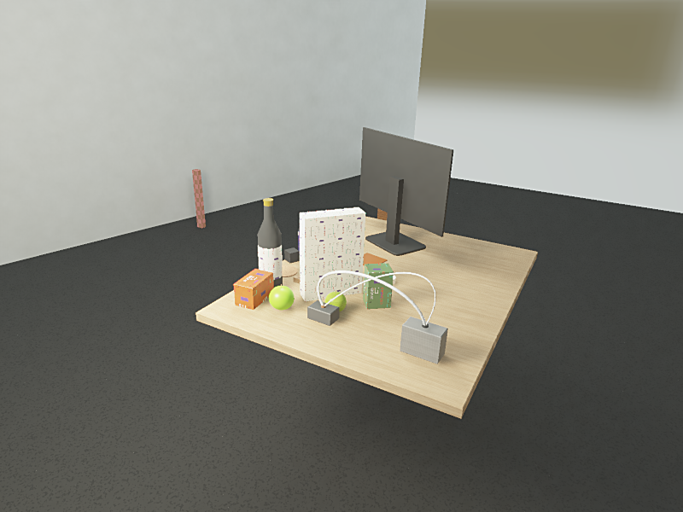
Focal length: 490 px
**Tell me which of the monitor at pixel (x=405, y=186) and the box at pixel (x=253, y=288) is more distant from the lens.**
The monitor

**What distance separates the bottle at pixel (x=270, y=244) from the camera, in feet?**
5.0 feet

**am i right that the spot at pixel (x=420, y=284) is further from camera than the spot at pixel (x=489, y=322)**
Yes

